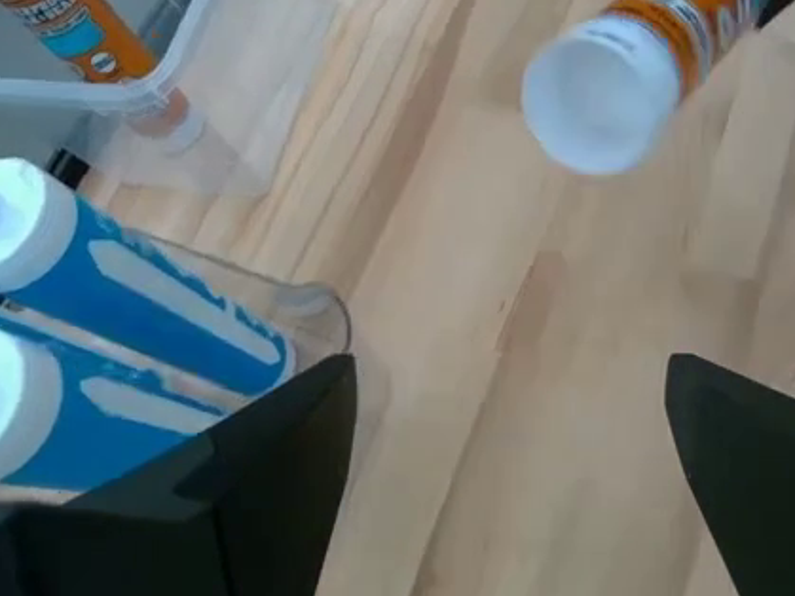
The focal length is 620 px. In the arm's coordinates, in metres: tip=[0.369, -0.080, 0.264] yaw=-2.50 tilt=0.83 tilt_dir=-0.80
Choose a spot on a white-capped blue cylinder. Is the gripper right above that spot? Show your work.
White-capped blue cylinder: pixel (19, 238)
Going straight down, the gripper lands at: (549, 525)
Offset right in the image ≈ -0.171 m
Offset up in the image ≈ 0.075 m
Image right, in the arm's axes = (cos(yaw), sin(yaw)) = (cos(-2.50), sin(-2.50)) = (-0.801, -0.598)
Image up, in the arm's axes = (-sin(yaw), cos(yaw)) = (0.598, -0.801)
Move = offset right × image right + offset up × image up = -0.171 × (-0.801, -0.598) + 0.075 × (0.598, -0.801) = (0.182, 0.042) m
New position = tip + move = (0.369, -0.080) + (0.182, 0.042) = (0.551, -0.038) m
Distance to move = √(0.182² + 0.042²) = 0.187 m
Lined up (within 0.02 m)? 0.187 ≥ 0.02, so no
